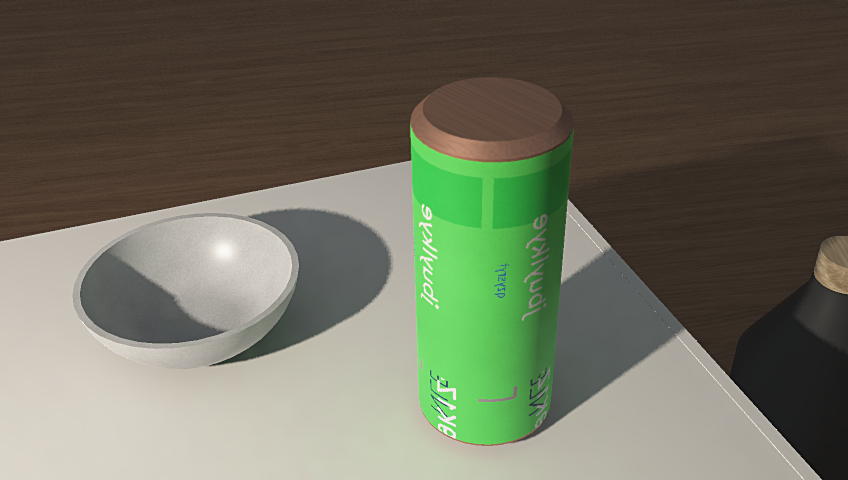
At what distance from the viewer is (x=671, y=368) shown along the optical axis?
1.288 ft

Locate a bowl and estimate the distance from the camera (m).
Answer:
(187, 289), 0.435 m

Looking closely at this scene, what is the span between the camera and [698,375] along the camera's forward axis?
15.30 inches

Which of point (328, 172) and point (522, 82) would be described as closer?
point (522, 82)

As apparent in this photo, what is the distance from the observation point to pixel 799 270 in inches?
38.43

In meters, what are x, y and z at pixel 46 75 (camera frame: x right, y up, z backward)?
(-0.571, 0.249, -1.404)

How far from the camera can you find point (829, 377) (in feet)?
1.599

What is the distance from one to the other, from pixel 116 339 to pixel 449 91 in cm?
16.7

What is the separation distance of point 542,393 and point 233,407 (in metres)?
0.126

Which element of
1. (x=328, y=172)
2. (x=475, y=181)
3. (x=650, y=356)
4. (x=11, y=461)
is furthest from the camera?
(x=328, y=172)

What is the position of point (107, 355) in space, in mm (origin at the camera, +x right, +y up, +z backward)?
(-138, -50, -406)

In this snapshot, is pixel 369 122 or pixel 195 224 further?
pixel 369 122

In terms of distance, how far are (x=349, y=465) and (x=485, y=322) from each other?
83 mm

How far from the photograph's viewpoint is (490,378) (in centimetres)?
33.3

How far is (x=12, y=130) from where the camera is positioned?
4.143ft

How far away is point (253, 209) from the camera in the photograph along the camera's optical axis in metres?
0.499

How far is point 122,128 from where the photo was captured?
126.1 cm

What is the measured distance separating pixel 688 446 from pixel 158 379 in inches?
8.58
